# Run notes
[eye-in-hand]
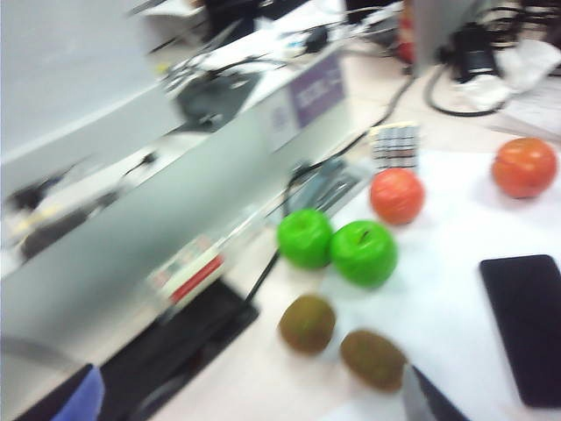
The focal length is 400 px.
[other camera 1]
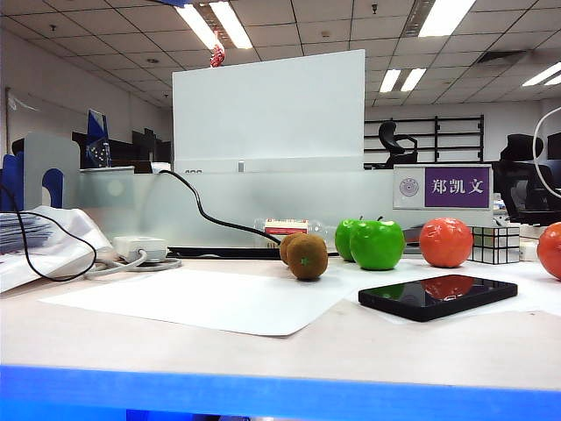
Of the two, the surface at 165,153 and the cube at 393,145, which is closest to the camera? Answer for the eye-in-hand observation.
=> The cube at 393,145
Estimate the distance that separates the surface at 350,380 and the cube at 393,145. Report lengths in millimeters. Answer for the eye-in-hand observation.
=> 338 mm
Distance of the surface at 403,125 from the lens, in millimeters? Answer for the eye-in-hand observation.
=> 626 mm
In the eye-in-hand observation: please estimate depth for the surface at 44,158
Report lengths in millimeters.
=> 545 mm
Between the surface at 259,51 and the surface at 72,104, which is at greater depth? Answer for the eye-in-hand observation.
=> The surface at 259,51
